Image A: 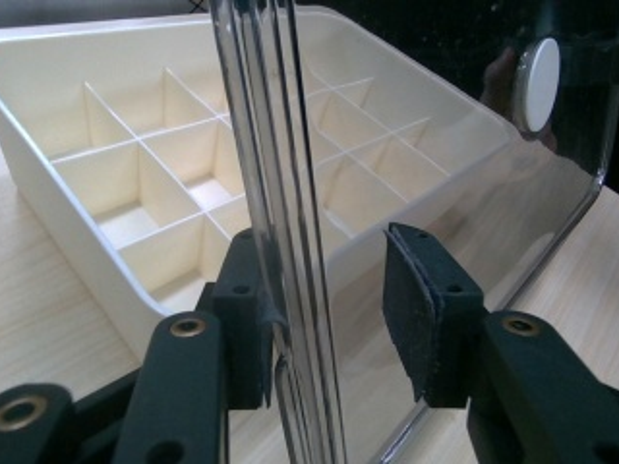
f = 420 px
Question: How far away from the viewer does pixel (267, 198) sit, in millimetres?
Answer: 72 mm

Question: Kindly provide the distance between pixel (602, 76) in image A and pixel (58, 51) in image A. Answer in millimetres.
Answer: 319 mm

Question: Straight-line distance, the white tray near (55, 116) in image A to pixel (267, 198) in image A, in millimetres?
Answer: 240 mm

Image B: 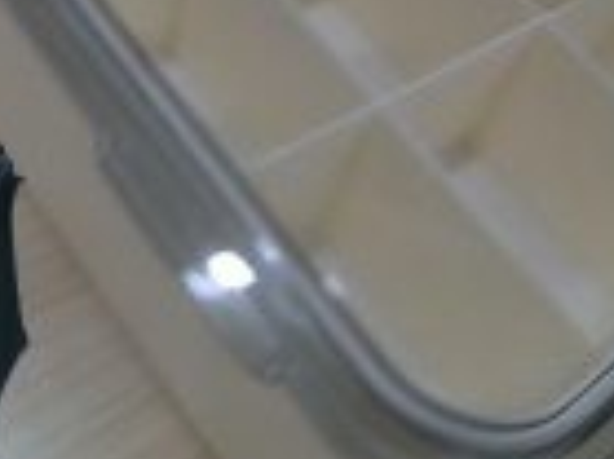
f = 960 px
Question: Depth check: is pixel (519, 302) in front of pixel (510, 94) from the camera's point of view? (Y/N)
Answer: Y

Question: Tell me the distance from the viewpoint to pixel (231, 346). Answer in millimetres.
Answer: 131 mm

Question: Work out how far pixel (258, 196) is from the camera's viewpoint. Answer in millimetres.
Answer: 140 mm

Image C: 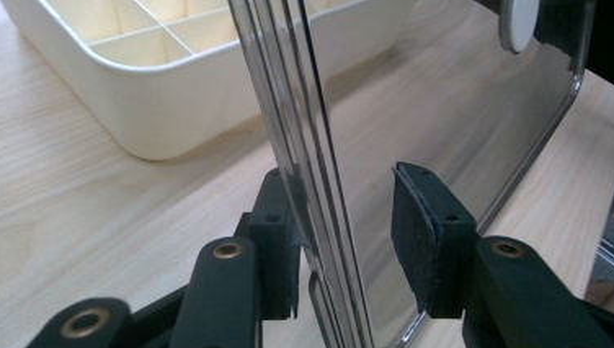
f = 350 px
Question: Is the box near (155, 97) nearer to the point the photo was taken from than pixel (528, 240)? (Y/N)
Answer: Y

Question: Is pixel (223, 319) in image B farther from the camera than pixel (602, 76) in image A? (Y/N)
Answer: N

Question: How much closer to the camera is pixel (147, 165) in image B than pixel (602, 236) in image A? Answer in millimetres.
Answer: 279 mm

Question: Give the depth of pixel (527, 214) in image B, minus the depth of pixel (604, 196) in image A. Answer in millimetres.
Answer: -222 mm

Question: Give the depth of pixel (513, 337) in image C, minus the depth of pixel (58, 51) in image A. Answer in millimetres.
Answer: -175 mm

